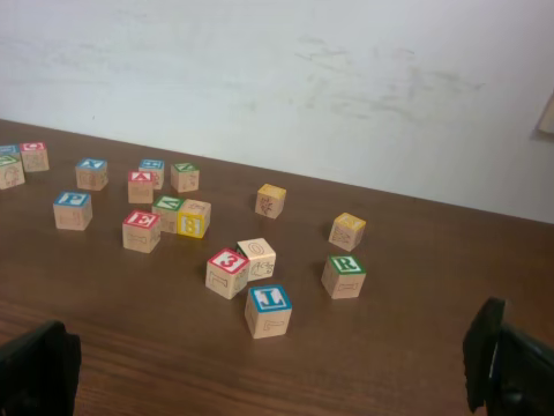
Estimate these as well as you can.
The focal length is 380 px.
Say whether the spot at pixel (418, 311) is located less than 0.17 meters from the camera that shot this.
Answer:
no
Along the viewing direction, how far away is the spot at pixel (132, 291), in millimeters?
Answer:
335 millimeters
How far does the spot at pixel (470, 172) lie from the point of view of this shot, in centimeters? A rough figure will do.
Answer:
61 centimeters
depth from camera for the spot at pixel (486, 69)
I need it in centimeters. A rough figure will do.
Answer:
53 centimeters
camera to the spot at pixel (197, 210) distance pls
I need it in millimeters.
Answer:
420 millimeters
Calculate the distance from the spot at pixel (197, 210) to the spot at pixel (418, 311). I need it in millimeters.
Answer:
255 millimeters
